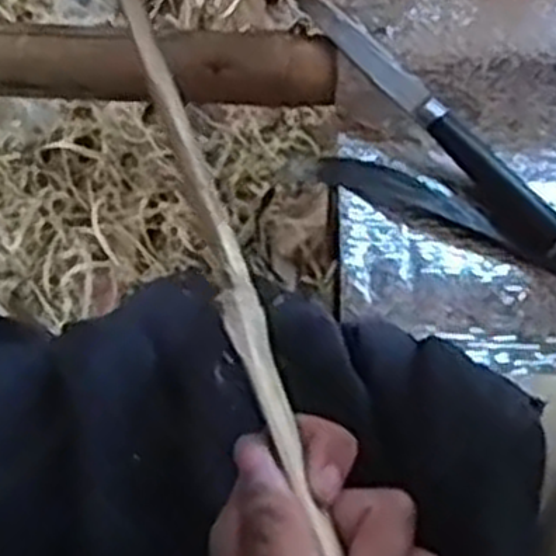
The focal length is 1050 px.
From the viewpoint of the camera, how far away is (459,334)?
573 millimetres

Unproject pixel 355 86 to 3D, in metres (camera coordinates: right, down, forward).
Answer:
(0.046, -0.113, 0.620)

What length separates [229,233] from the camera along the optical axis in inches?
15.83

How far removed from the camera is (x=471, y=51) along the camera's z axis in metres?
0.62

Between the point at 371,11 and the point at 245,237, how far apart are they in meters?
0.51

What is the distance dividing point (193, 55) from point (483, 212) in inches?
7.56

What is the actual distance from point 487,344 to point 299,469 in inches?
8.58

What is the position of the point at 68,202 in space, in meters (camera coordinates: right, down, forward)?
(-0.217, -0.077, 1.073)

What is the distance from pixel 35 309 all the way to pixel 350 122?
557mm

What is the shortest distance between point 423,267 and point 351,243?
4.0 cm

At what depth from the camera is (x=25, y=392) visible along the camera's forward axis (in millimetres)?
520

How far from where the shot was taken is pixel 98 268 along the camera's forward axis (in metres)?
1.03

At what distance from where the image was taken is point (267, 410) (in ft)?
1.27

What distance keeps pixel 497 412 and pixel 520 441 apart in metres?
0.02

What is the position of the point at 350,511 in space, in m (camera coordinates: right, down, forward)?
(0.025, 0.083, 0.390)

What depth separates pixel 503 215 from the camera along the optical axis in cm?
59.0

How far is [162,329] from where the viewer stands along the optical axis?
553mm

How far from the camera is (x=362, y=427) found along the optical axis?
43.0cm
